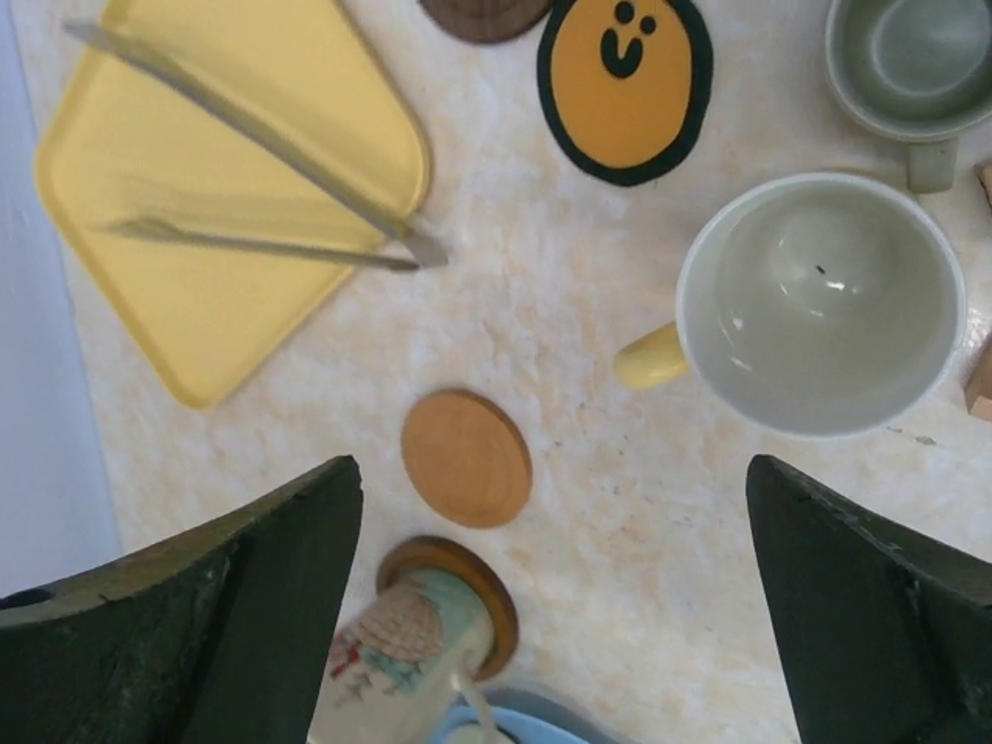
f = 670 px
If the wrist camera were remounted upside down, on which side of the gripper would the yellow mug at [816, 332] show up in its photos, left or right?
Left.

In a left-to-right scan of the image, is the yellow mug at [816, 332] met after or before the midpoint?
After.

